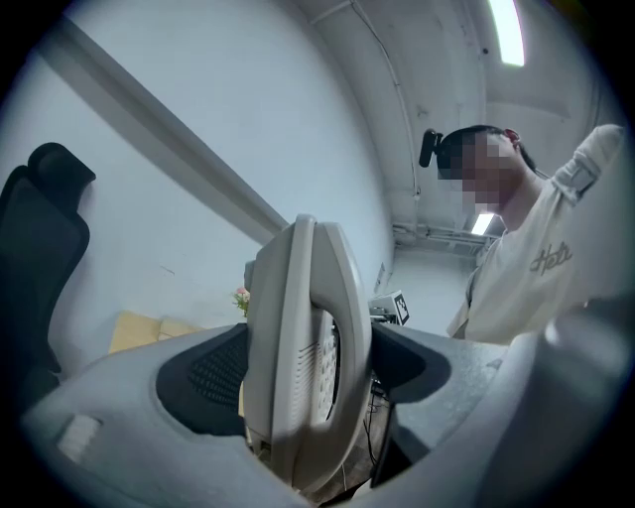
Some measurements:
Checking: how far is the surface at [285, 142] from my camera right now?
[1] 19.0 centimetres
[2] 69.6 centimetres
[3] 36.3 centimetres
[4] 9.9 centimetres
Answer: [2]
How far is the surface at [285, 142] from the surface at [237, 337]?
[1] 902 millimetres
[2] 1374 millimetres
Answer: [1]
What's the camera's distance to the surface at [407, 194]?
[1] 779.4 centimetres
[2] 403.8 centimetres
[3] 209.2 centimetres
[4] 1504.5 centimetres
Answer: [3]
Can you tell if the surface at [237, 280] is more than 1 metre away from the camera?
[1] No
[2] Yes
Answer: [1]
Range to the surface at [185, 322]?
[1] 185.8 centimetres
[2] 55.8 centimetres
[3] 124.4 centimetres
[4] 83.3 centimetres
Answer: [2]
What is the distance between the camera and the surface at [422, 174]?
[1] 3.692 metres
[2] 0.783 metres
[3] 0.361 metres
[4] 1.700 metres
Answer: [4]
